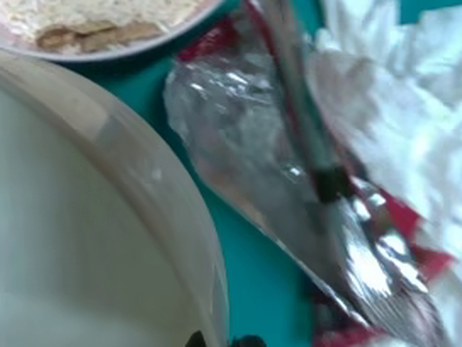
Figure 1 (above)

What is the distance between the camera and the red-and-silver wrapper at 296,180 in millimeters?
Maybe 157 millimetres.
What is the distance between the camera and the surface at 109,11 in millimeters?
185 millimetres.
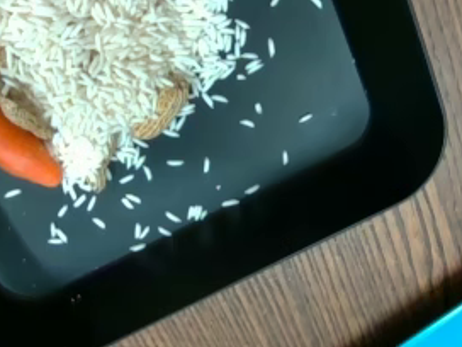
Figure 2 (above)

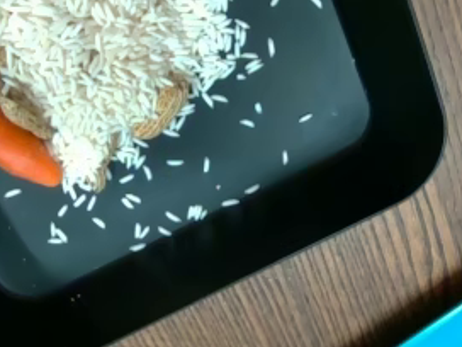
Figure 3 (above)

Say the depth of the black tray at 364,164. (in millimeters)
Depth: 222 millimetres.
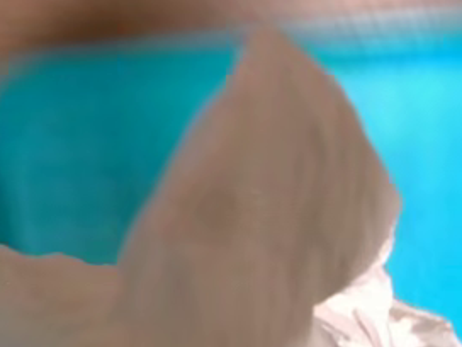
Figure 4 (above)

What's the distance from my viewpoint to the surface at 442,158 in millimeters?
The camera is 231 millimetres from the surface at 442,158.
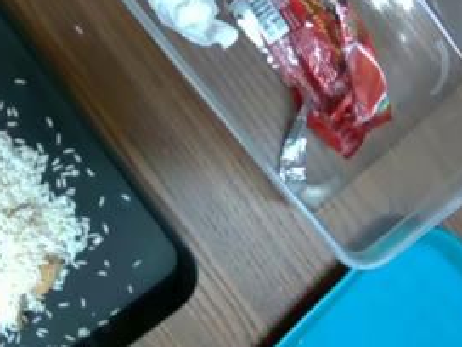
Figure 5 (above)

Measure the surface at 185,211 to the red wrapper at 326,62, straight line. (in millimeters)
That's roughly 134 millimetres.
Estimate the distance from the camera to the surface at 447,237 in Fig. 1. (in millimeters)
It's 173 millimetres away.
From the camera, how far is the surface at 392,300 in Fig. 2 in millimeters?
Around 257 millimetres.
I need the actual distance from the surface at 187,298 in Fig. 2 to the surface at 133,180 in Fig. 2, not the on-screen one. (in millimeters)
I get 51 millimetres.
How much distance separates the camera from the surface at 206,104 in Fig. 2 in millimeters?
Approximately 210 millimetres.
